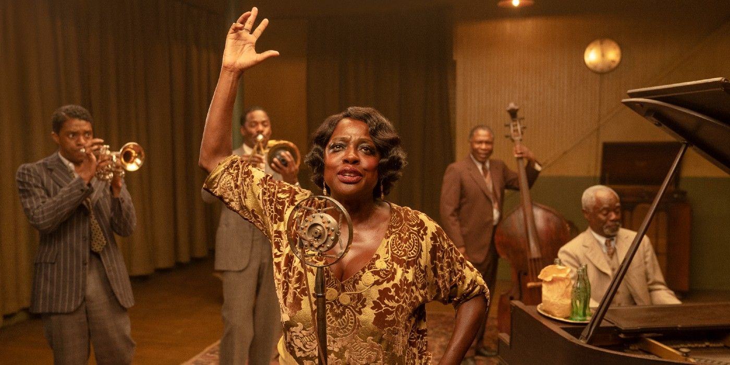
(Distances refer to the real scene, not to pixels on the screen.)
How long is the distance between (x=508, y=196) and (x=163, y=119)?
413 cm

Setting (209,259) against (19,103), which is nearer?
(19,103)

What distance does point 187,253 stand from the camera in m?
7.63

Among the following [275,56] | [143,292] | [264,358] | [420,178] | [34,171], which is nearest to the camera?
[275,56]

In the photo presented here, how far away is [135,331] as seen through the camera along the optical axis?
5.12 metres

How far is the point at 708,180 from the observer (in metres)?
6.88

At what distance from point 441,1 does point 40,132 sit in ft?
14.9

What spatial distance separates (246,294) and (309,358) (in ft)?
6.53

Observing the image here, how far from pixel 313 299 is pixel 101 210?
194 centimetres

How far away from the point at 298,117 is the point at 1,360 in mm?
4945

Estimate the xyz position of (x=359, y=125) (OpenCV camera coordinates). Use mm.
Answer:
(-15, -157, 1716)

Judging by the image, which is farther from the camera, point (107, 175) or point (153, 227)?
point (153, 227)

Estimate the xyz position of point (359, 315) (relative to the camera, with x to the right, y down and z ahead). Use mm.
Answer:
(-14, 337, 1581)

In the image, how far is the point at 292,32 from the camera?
8.30 m

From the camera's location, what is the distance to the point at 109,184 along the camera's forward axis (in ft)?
10.6

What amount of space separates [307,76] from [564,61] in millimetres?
3185

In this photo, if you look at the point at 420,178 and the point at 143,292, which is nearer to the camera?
the point at 143,292

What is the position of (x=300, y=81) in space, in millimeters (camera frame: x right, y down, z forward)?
(-880, -1386, 8508)

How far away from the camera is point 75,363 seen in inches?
117

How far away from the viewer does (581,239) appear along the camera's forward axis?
11.4 ft

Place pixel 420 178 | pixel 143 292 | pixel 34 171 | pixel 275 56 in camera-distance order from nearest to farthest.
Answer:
pixel 275 56 < pixel 34 171 < pixel 143 292 < pixel 420 178

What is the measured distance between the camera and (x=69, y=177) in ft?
9.98

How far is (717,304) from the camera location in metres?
2.75
